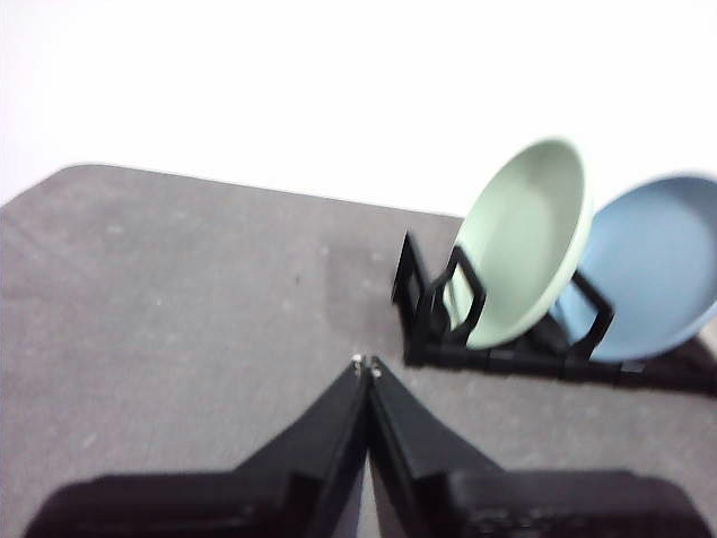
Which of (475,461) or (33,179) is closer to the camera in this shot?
(475,461)

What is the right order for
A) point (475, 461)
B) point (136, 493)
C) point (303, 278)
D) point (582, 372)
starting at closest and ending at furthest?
point (136, 493), point (475, 461), point (582, 372), point (303, 278)

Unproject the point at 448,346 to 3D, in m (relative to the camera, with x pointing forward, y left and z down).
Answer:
(0.456, -0.081, 0.069)

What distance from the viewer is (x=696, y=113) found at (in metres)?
0.774

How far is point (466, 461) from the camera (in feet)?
0.265

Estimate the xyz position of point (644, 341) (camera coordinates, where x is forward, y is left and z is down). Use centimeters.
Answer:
(44.1, -24.7, 6.3)

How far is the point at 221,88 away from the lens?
72.8cm

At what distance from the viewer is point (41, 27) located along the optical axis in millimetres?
680

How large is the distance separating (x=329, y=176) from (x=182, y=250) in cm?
29.5

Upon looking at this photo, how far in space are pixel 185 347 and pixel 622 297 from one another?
0.409 metres

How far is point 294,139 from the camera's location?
764 mm

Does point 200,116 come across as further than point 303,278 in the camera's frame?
Yes

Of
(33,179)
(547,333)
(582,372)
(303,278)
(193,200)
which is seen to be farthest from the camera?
(33,179)

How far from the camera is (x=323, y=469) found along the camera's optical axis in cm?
7.9

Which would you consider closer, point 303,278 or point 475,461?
point 475,461

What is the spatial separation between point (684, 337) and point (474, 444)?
0.190m

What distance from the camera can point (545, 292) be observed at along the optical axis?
0.375 meters

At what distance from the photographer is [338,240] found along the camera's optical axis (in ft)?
2.186

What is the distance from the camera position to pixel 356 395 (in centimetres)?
10.7

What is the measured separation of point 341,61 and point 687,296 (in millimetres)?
521

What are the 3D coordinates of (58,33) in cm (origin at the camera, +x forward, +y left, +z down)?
(68.4, 39.6, -31.1)

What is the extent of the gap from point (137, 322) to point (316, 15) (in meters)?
0.480

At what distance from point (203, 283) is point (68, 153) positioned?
0.398 metres
